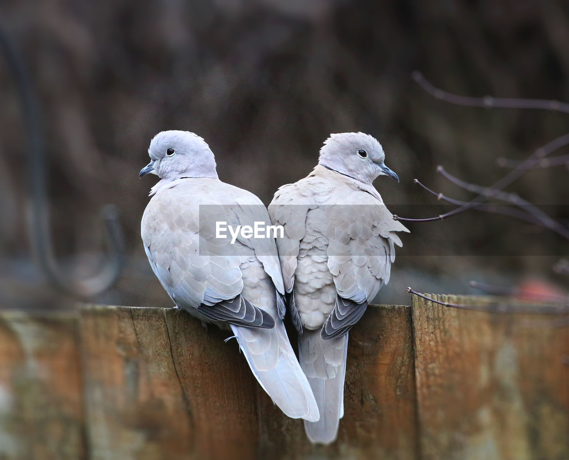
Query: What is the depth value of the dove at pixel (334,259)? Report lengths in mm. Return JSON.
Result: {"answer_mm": 820}
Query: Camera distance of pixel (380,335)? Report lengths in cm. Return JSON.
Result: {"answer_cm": 82.4}
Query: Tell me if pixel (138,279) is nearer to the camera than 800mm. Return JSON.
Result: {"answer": false}
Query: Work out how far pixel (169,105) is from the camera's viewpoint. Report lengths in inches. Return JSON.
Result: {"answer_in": 41.0}
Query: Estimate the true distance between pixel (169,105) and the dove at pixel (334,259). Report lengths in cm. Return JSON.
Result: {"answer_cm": 33.4}
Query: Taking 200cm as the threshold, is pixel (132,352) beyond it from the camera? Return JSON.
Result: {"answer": false}
